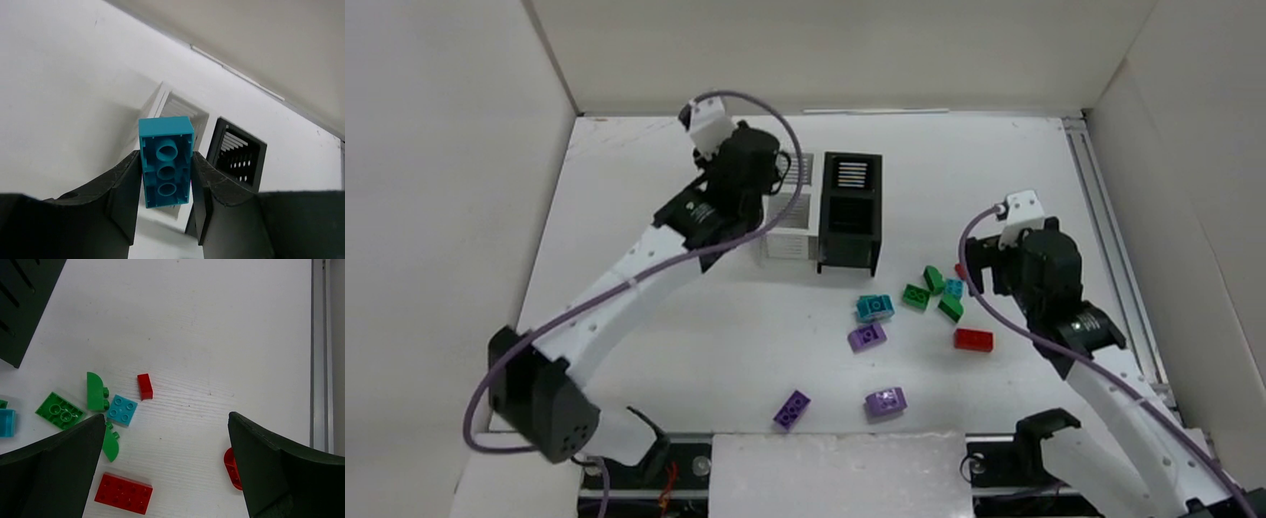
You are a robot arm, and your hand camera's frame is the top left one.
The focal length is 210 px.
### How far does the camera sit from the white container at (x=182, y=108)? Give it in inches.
13.8 inches

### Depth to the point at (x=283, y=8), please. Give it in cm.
40.7 centimetres

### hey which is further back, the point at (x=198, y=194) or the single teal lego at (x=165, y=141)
The single teal lego at (x=165, y=141)

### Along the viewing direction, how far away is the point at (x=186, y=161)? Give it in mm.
140 millimetres

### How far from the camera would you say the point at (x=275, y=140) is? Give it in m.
0.569 metres

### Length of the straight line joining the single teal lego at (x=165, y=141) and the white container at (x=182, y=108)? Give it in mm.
227 millimetres

